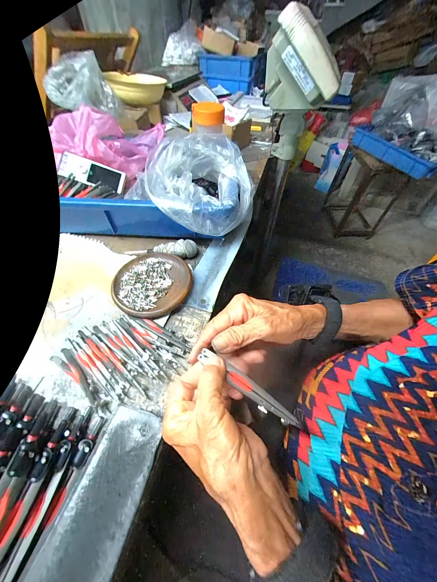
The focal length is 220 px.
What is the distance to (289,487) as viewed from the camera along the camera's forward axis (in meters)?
0.243

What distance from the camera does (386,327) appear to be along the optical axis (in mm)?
277

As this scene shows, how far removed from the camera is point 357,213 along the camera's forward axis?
153.7 cm

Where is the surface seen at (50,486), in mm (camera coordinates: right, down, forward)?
(-143, 166, 187)

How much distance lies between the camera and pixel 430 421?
0.508ft

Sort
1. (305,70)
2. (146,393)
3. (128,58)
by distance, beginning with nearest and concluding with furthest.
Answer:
(146,393) < (305,70) < (128,58)

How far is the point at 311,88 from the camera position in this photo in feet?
1.352

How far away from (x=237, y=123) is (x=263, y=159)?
5.19 inches

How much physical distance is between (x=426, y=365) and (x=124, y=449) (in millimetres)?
274

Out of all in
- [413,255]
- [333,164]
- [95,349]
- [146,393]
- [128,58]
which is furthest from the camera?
[333,164]

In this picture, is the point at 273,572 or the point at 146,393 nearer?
the point at 273,572

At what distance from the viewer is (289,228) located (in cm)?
147.8

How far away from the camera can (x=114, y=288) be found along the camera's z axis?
0.320 meters

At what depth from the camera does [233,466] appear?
14.8 cm

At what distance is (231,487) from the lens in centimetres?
14.3

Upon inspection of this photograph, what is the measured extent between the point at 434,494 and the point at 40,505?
0.932ft

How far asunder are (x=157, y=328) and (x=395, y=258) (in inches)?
62.12

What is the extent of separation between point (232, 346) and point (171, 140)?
35.5cm

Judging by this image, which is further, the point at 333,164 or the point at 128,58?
the point at 333,164

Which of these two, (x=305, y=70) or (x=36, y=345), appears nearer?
(x=36, y=345)

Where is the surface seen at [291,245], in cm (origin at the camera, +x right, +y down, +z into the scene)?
(45.2, -28.3, 136.8)

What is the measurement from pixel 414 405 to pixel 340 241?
4.826ft

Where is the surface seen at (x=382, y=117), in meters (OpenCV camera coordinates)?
(0.795, -0.843, 1.070)
